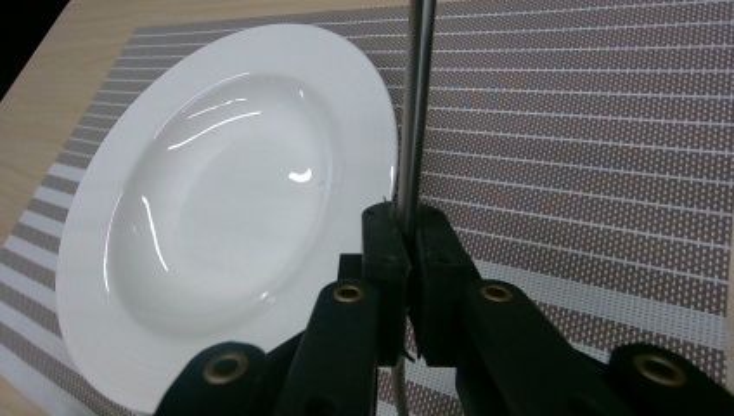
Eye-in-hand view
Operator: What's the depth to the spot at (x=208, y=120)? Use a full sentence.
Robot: Seen from the camera, the spot at (x=208, y=120) lies at a depth of 243 mm.
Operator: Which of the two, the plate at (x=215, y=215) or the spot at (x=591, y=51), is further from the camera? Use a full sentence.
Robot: Ranking the plate at (x=215, y=215) and the spot at (x=591, y=51) by depth, the farther comes out as the plate at (x=215, y=215).
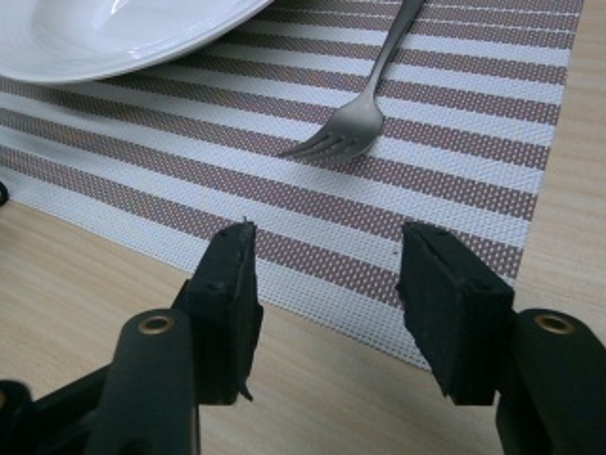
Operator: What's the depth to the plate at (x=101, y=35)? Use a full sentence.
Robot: Seen from the camera, the plate at (x=101, y=35) lies at a depth of 246 mm.
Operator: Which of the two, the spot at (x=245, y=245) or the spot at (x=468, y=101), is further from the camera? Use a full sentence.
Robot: Ranking the spot at (x=245, y=245) and the spot at (x=468, y=101) by depth, the farther comes out as the spot at (x=468, y=101).
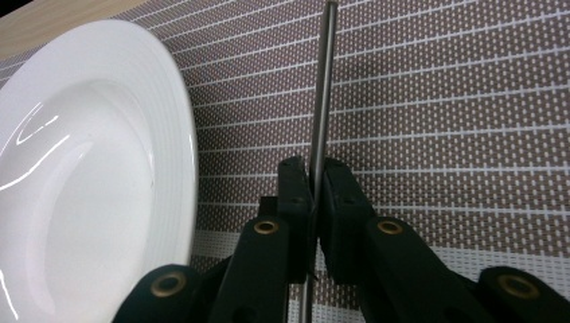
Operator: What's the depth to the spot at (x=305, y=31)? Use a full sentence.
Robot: Seen from the camera, the spot at (x=305, y=31) lies at a depth of 138 mm.
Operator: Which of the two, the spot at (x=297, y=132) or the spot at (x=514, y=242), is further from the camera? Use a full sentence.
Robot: Ranking the spot at (x=297, y=132) and the spot at (x=514, y=242) by depth, the farther comes out as the spot at (x=297, y=132).
